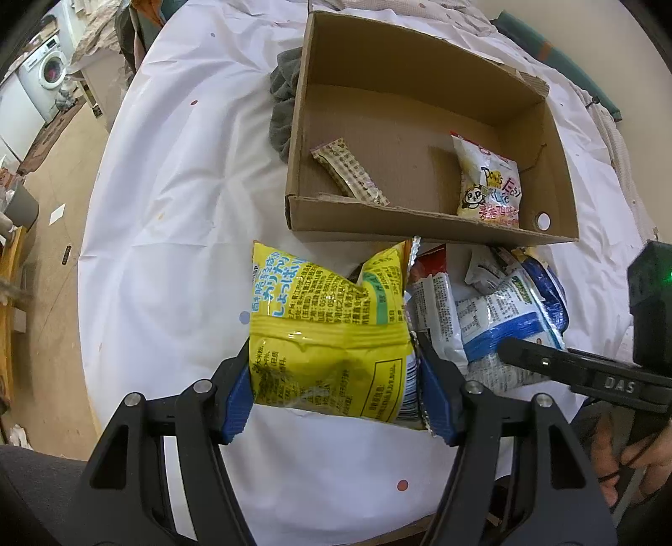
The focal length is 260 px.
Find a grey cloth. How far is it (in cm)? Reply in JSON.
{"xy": [285, 76], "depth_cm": 24.0}
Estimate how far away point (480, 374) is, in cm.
16.0
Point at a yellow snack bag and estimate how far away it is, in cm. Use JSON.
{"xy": [332, 349], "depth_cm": 8.1}
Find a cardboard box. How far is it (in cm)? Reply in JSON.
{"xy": [393, 90], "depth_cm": 24.2}
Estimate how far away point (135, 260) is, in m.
0.19
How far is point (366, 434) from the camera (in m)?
0.17
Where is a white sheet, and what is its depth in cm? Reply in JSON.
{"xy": [190, 182], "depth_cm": 22.1}
